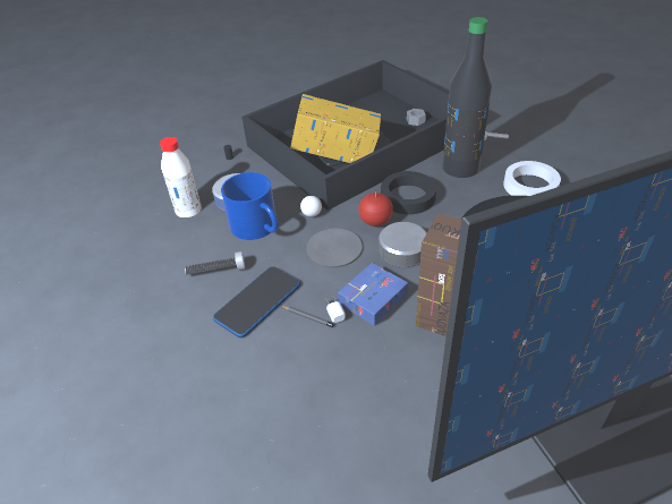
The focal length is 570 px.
### Point (x=369, y=307) or the coaster at (x=334, y=248), farther from camera?
Between the coaster at (x=334, y=248) and point (x=369, y=307), the one that lies farther from the camera is the coaster at (x=334, y=248).

### Taking depth into account, what's the distance between the coaster at (x=334, y=248) and the bolt at (x=218, y=264), in mm? A rough figure will do.
The bolt at (x=218, y=264) lies at a distance from the coaster at (x=334, y=248) of about 204 mm.

### What's the as-the-crow-flies distance from point (x=125, y=312) to the box at (x=373, y=293), in mm? A rough figure will do.
The estimated distance from the box at (x=373, y=293) to point (x=125, y=312) is 404 mm.

### Q: distance between point (x=196, y=44) and the plug at (x=336, y=310), in mm? A rough figure will do.
distance from point (x=196, y=44) to the plug at (x=336, y=310) is roughly 1152 mm

